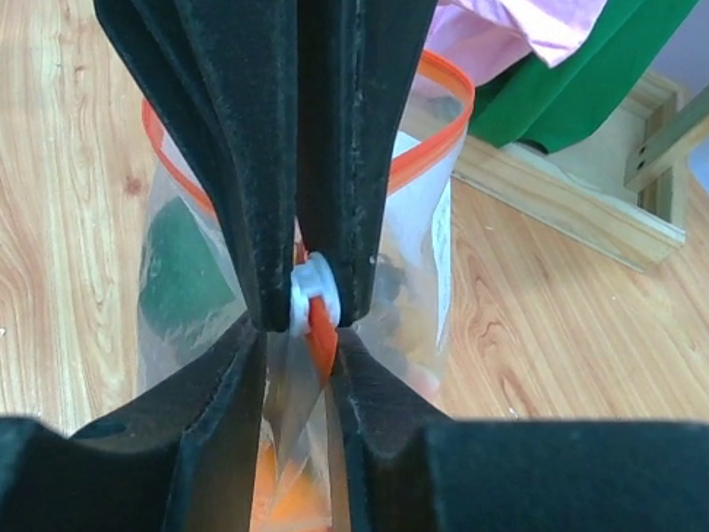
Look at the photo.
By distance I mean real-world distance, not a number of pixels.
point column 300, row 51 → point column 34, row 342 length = 336 mm.
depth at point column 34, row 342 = 345 mm.
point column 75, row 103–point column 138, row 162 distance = 78 mm.
